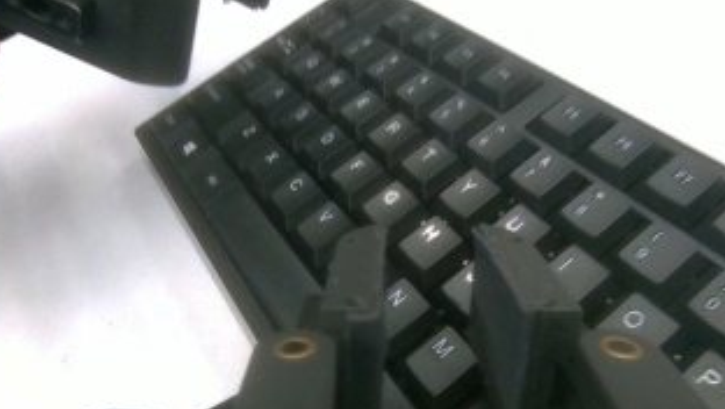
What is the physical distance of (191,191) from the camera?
0.19 meters

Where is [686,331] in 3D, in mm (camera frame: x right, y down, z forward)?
(74, 29, 110)

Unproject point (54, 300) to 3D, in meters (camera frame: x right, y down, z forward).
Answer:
(-0.117, 0.037, 0.194)

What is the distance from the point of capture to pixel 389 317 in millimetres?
130

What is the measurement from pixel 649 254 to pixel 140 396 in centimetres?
15.4

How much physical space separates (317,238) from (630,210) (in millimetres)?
87

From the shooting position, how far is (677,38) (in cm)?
19.3

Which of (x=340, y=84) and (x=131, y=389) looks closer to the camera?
(x=131, y=389)

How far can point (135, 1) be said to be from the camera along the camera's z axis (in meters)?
0.10

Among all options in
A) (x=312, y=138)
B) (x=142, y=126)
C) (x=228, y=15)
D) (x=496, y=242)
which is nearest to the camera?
(x=496, y=242)

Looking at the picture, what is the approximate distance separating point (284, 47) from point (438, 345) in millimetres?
151

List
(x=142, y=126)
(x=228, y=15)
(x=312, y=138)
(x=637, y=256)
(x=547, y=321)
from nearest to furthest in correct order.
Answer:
(x=547, y=321), (x=637, y=256), (x=312, y=138), (x=142, y=126), (x=228, y=15)

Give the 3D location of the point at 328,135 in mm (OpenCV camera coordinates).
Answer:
(-12, -24, 178)

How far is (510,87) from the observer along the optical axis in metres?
0.17

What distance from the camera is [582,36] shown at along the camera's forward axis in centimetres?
20.8

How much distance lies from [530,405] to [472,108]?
0.365ft

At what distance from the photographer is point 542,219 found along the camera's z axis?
13.9 centimetres

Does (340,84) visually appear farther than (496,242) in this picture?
Yes

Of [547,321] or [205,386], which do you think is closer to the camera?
[547,321]

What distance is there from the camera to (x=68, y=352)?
178 millimetres

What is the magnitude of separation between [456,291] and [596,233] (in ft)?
0.13

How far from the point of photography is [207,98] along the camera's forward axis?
215mm

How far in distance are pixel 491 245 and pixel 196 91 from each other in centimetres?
16.8
